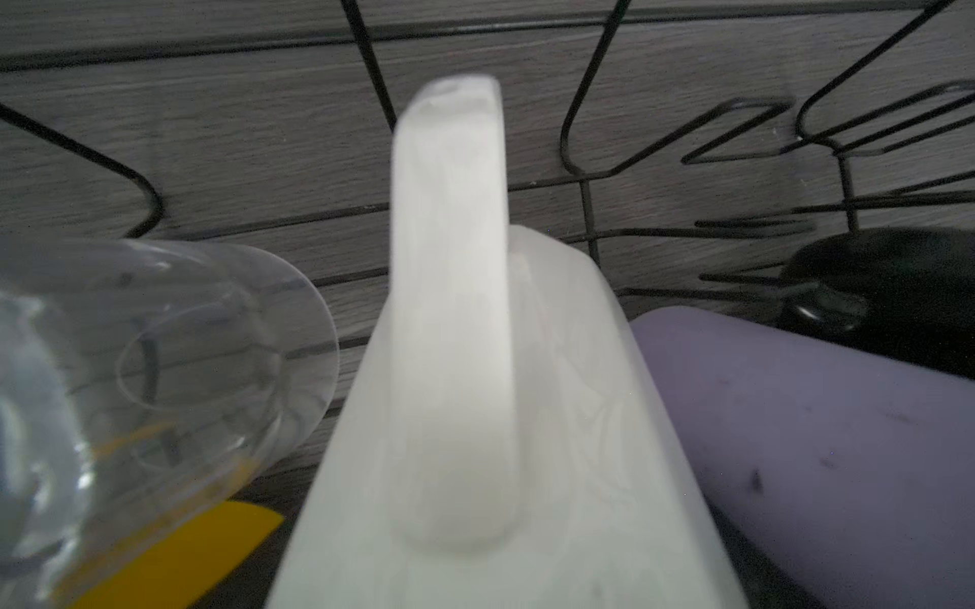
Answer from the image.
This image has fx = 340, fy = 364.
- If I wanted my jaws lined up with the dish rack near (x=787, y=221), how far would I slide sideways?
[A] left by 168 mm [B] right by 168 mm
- B
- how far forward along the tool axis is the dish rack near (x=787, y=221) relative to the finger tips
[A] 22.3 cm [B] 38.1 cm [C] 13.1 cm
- C
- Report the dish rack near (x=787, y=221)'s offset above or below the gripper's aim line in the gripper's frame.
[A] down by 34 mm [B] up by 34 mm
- B
